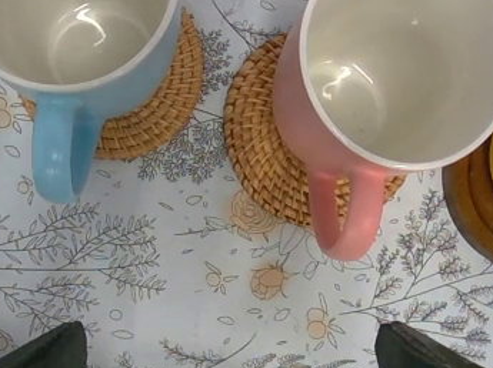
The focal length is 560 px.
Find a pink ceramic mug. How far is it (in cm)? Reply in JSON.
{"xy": [397, 67], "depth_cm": 27.1}
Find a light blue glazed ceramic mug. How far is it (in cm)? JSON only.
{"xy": [62, 3], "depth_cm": 27.1}
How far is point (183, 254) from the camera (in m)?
0.301
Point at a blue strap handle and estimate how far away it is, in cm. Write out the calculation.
Position in the image: (67, 130)
Edges: (57, 203), (72, 100)
Size in pixels = sqrt((72 - 57)^2 + (203 - 100)^2) = 104 px
Physical size ≈ 3.8 cm
Distance = focal length * physical size / size in pixels = 560 * 3.8 / 104 = 20.5 cm
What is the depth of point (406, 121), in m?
0.270
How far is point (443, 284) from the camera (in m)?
0.316
